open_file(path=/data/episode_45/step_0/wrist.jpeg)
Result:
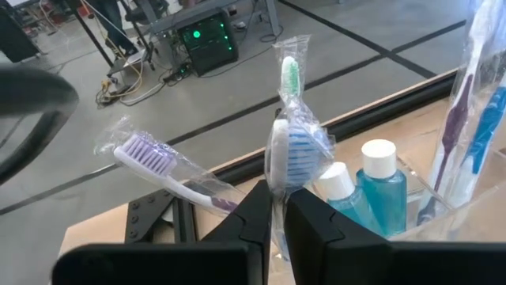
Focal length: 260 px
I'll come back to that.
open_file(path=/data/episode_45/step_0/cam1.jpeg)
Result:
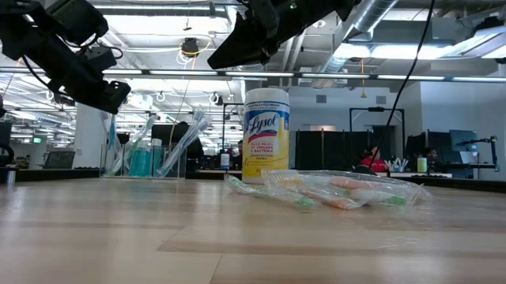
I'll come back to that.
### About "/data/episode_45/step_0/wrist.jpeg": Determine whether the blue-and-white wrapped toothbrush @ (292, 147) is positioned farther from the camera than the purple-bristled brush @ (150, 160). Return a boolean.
false

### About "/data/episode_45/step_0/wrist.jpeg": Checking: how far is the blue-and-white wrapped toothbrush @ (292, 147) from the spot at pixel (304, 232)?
0.03 metres

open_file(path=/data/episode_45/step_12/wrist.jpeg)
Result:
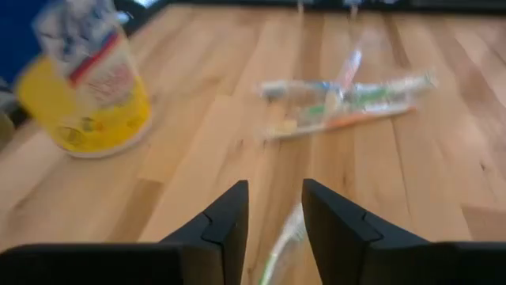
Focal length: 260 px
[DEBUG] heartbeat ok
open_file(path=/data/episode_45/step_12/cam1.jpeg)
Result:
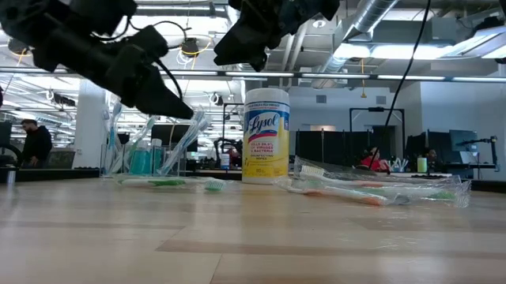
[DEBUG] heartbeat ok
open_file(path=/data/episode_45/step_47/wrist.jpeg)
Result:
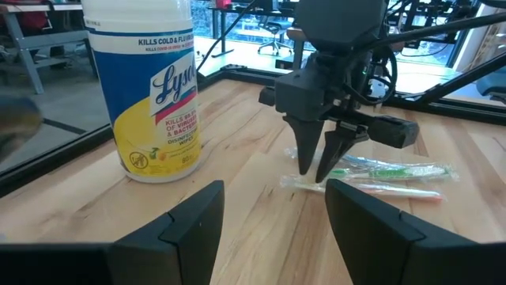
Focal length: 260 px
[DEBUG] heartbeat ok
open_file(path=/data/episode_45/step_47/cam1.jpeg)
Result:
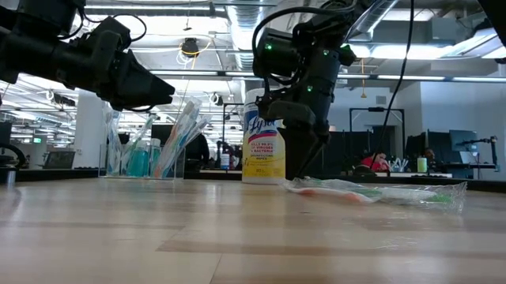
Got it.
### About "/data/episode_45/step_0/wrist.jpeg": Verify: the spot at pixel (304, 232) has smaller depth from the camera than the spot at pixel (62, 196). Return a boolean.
true

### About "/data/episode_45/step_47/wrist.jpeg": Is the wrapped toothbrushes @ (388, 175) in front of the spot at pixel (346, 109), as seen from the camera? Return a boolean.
false

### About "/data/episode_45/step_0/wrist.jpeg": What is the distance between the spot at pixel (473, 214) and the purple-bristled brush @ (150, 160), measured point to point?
0.27 metres

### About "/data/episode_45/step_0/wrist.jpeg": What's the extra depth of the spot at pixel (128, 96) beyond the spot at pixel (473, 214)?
2.76 metres

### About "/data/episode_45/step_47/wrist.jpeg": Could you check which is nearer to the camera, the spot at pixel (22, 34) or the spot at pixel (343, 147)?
the spot at pixel (343, 147)

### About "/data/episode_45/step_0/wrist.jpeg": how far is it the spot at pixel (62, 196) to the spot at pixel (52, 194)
0.13 metres

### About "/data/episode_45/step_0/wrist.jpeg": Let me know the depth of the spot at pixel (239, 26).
3.37 metres

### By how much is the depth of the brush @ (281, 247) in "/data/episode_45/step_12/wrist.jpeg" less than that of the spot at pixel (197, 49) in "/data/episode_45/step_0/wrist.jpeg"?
2.51 metres

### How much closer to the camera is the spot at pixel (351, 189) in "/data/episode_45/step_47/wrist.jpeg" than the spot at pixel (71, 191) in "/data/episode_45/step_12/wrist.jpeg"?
0.15 metres

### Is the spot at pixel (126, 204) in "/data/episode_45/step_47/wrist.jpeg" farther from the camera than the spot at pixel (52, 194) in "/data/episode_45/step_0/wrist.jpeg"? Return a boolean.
false

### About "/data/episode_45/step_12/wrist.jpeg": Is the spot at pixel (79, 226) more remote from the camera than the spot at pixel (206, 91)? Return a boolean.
false

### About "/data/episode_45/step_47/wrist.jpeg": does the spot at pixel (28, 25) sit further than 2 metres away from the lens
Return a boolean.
true

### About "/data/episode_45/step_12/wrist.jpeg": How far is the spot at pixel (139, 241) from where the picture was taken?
0.21 metres

